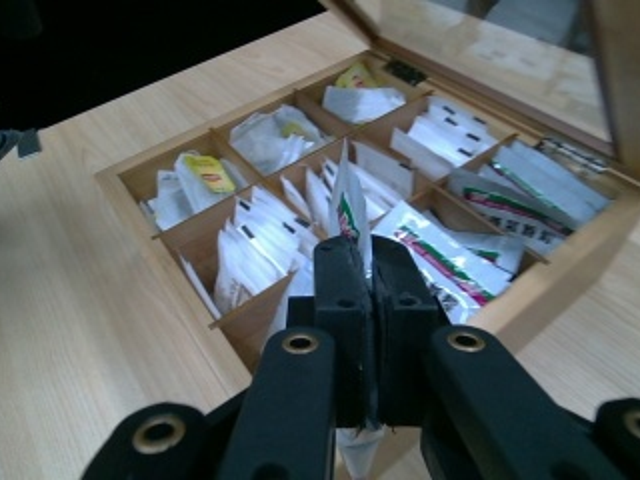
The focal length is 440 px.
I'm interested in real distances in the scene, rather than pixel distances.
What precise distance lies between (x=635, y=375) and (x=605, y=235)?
0.292ft

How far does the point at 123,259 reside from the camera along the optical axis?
1.058 ft

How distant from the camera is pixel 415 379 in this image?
0.256 feet

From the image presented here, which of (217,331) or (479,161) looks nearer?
(217,331)

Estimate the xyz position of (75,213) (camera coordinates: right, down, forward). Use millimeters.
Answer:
(-203, -22, 359)

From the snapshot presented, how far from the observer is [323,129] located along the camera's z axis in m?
0.297

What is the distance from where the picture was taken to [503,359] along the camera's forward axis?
0.066 m

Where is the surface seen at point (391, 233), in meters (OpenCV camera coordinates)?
(0.036, -0.004, 0.223)

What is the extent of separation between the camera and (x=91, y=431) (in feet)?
0.794

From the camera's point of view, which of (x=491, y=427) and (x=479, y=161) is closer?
(x=491, y=427)

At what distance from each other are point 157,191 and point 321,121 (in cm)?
11.9

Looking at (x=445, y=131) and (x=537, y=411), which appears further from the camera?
(x=445, y=131)

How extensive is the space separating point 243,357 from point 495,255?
0.133 meters

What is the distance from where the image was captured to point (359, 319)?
0.076 meters

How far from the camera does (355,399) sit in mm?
78

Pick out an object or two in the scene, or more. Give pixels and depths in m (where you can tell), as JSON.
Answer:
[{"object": "box", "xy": [125, 185], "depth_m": 0.264}, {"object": "packet", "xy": [349, 207]}]

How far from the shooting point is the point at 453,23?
0.231 m

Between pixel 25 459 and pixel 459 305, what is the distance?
24.3 centimetres
